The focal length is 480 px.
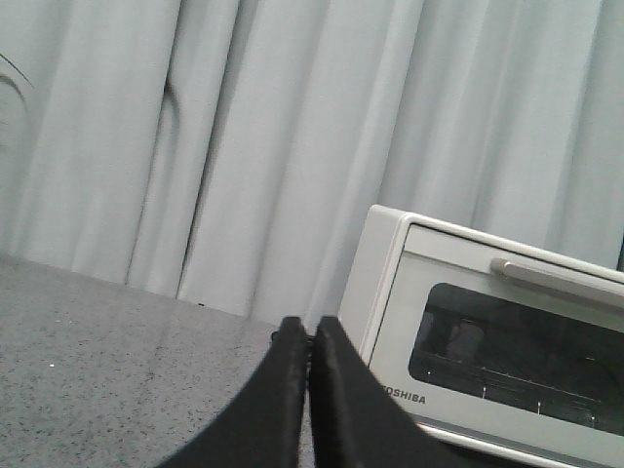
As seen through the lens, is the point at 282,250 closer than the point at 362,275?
No

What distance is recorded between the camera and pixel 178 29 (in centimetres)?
64.4

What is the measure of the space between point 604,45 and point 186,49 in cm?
58.2

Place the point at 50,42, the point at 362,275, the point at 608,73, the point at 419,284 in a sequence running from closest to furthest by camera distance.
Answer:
the point at 419,284, the point at 362,275, the point at 50,42, the point at 608,73

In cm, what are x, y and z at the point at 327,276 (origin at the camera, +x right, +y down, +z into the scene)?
(2.1, 8.8, 68.0)

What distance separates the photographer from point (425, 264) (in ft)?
1.36

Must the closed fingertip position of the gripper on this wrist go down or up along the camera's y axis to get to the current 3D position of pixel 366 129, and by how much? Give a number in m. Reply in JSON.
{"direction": "up", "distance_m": 0.152}

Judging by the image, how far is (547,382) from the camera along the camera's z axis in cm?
42.7

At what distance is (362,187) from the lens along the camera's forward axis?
67.5cm

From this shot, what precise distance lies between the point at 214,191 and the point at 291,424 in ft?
2.02

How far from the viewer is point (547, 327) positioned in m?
0.42

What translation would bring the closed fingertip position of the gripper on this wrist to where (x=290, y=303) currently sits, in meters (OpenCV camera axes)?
(-0.032, 0.096, 0.578)

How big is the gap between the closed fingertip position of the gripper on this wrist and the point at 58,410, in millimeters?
312

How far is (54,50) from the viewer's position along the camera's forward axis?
25.35 inches

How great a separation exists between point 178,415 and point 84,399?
7.2 cm

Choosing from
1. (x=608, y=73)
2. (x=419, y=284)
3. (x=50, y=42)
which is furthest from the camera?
(x=608, y=73)

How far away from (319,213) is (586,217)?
38.7cm

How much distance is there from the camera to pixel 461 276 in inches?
16.37

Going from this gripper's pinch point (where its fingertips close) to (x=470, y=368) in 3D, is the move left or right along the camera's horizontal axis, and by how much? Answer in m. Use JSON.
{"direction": "right", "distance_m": 0.138}

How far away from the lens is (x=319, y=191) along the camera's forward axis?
0.69 meters

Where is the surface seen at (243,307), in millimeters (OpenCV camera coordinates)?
(-99, 133, 686)

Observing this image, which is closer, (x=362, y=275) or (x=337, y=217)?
(x=362, y=275)

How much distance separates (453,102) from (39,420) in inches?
23.54

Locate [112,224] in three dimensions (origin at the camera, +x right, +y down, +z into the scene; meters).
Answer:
(-0.275, 0.014, 0.664)

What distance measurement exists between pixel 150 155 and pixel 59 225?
0.16m

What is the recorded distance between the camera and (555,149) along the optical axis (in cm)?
68.1

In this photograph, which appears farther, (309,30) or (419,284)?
(309,30)
